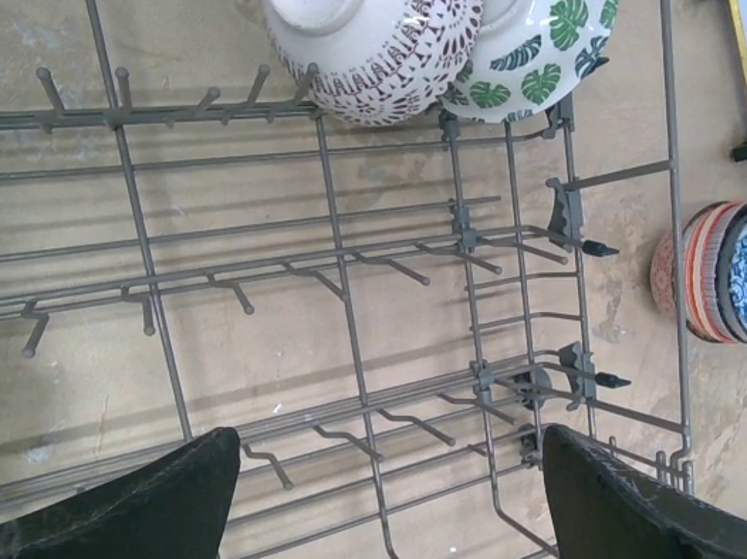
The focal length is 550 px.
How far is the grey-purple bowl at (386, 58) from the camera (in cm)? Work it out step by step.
Physical size: about 8.7 cm
Edge pixels: (283, 63), (465, 63)
Size in the image = 465 - 283 = 182 px
Distance = focal length * physical size / size in the image = 550 * 8.7 / 182 = 26.3 cm
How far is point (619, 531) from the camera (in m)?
0.09
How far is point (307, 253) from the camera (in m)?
0.34
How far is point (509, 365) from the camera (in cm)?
44.7
